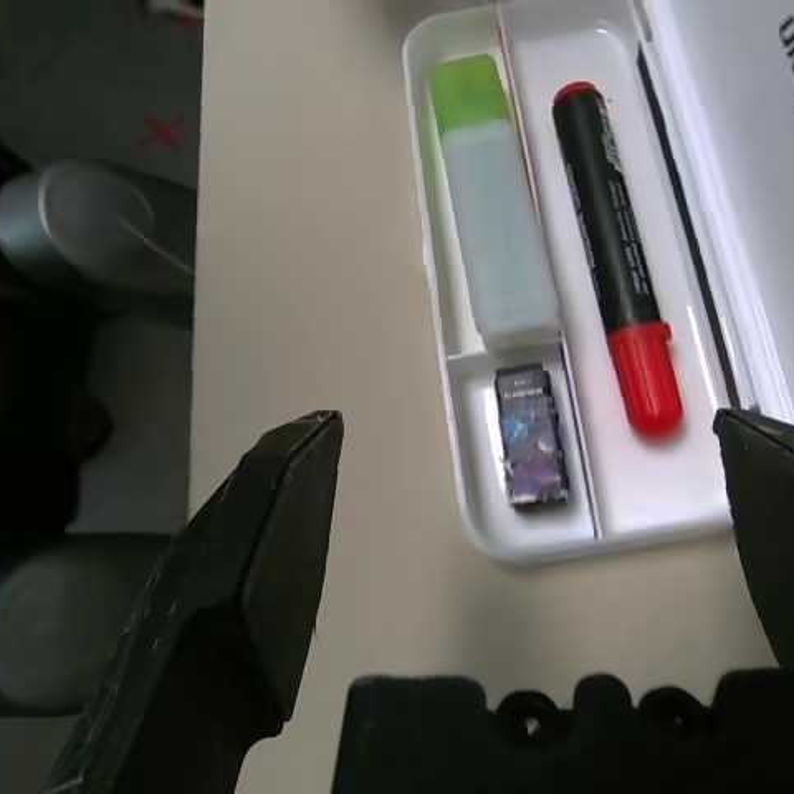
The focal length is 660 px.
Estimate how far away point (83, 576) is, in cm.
33.6
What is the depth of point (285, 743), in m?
0.182
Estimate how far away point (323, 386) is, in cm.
21.4
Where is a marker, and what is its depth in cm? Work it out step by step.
Position in the image: (637, 331)
Endpoints: (588, 267), (643, 253)
Size in the image = sqrt((643 - 588)^2 + (267 - 253)^2) = 57 px
Physical size: about 1.7 cm
Depth = focal length * physical size / size in the image = 660 * 1.7 / 57 = 19.7 cm
